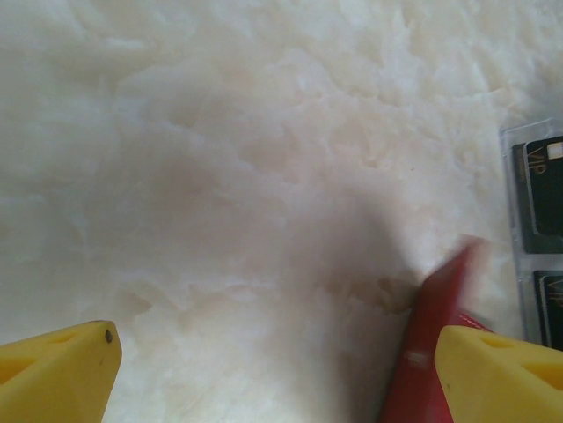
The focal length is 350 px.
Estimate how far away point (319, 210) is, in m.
0.182
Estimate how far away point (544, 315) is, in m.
0.254
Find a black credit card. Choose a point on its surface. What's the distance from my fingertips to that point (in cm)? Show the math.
Where the fingertips would meet: at (278, 341), depth ≈ 9.4 cm
Black credit card: at (544, 154), depth ≈ 25.7 cm
Ahead = object depth - fingertip depth = 25.7 - 9.4 = 16.3 cm
Right of the fingertips ≈ 20.1 cm
Down from the fingertips ≈ -7.9 cm
Total distance = √(ahead² + right² + down²) = √(16.3² + 20.1² + (-7.9)²) = 27.1 cm
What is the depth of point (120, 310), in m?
0.133
